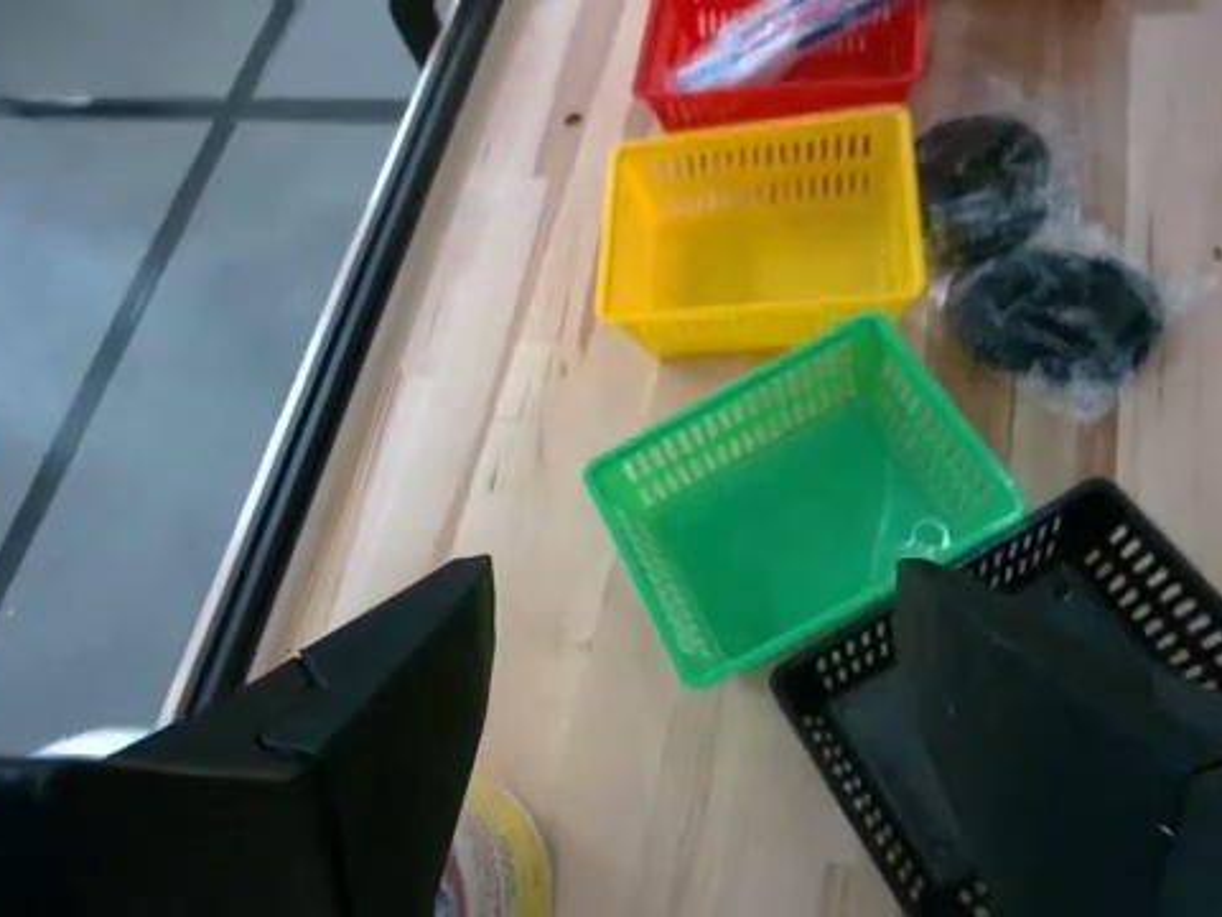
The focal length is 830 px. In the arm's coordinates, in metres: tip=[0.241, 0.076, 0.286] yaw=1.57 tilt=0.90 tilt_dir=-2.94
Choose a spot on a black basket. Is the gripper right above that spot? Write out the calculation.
Black basket: pixel (1088, 556)
Spot straight below the gripper: (807, 842)
Offset right in the image ≈ 0.128 m
Offset up in the image ≈ 0.103 m
Image right, in the arm's axes = (cos(yaw), sin(yaw)) = (cos(1.57), sin(1.57)) = (0.001, 1.000)
Image up, in the arm's axes = (-sin(yaw), cos(yaw)) = (-1.000, 0.001)
Move = offset right × image right + offset up × image up = 0.128 × (0.001, 1.000) + 0.103 × (-1.000, 0.001) = (-0.103, 0.128) m
New position = tip + move = (0.241, 0.076) + (-0.103, 0.128) = (0.138, 0.204) m
Distance to move = √((-0.103)² + 0.128²) = 0.164 m
Lined up (within 0.02 m)? 0.164 ≥ 0.02, so no
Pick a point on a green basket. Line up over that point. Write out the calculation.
Green basket: pixel (823, 472)
Spot straight below the gripper: (807, 842)
Offset right in the image ≈ 0.026 m
Offset up in the image ≈ 0.162 m
Image right, in the arm's axes = (cos(yaw), sin(yaw)) = (cos(1.57), sin(1.57)) = (0.001, 1.000)
Image up, in the arm's axes = (-sin(yaw), cos(yaw)) = (-1.000, 0.001)
Move = offset right × image right + offset up × image up = 0.026 × (0.001, 1.000) + 0.162 × (-1.000, 0.001) = (-0.162, 0.026) m
New position = tip + move = (0.241, 0.076) + (-0.162, 0.026) = (0.079, 0.102) m
Distance to move = √((-0.162)² + 0.026²) = 0.164 m
Lined up before the move (within 0.02 m)? 0.164 ≥ 0.02, so no
